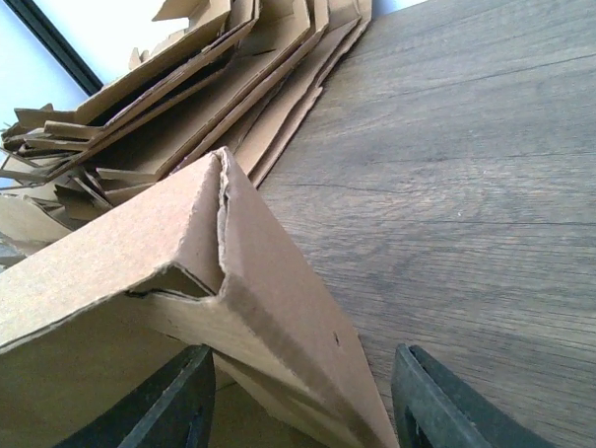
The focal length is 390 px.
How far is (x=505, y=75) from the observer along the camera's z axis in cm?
22.6

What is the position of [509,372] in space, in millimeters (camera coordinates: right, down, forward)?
(65, 45, 116)

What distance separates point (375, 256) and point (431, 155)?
0.070 metres

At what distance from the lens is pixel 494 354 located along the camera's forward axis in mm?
122

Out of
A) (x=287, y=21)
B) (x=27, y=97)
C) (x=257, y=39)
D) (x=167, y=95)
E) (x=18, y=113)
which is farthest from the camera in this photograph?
(x=27, y=97)

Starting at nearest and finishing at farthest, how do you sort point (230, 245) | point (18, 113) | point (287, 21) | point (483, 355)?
1. point (230, 245)
2. point (483, 355)
3. point (18, 113)
4. point (287, 21)

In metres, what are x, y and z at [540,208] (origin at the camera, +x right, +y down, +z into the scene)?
(0.096, -0.006, 0.152)

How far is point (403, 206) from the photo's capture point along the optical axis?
0.620ft

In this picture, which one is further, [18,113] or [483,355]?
[18,113]

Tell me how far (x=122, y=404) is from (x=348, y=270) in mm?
124

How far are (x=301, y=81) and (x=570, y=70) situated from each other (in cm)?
20.1

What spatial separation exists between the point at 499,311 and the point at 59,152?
0.333 m

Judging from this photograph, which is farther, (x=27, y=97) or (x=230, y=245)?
(x=27, y=97)

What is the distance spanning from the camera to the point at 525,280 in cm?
13.4

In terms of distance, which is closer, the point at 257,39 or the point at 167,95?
the point at 167,95

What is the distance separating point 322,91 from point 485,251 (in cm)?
22.9

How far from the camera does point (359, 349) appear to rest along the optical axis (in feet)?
0.448

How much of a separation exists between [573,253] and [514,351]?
0.142 feet

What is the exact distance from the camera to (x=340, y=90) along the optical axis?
1.047 feet

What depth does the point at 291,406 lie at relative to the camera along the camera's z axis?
0.105 m

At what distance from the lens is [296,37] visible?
0.375m

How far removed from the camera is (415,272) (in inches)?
6.24

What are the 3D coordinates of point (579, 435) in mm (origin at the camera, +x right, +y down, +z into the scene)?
(73, 55, 99)
